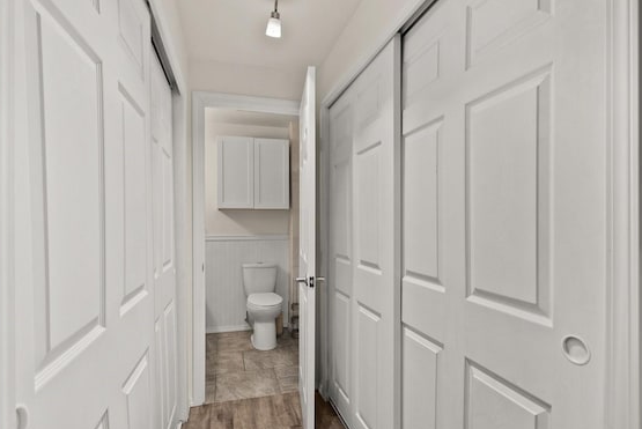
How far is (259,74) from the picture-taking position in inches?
98.6

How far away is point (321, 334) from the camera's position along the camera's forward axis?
2.41 m

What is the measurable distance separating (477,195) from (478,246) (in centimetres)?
15

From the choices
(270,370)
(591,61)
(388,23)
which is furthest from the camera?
(270,370)

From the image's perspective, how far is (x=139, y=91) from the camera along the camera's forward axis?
111 cm

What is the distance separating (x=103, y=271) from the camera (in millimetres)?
813

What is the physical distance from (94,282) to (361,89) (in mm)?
1524

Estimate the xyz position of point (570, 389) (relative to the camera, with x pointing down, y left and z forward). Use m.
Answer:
(0.39, -0.55, 0.74)

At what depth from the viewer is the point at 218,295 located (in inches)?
146

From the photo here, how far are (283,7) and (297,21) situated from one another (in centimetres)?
15

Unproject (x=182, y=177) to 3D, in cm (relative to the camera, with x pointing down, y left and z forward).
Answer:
(-22, 83, 204)

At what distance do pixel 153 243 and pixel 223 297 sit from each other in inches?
100

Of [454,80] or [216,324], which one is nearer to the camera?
[454,80]

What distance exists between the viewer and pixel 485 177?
1013mm

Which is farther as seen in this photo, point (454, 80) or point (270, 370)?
point (270, 370)

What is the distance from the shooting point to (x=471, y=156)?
107cm

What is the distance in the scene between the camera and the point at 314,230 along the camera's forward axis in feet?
5.77

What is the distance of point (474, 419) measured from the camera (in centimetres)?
103

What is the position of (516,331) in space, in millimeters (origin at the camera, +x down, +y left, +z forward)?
(305, -508, 877)

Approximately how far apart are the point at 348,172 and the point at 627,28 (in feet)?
4.58

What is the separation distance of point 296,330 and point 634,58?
3507mm

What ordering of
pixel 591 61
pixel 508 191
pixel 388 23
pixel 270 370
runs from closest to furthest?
pixel 591 61, pixel 508 191, pixel 388 23, pixel 270 370

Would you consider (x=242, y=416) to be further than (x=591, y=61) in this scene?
Yes
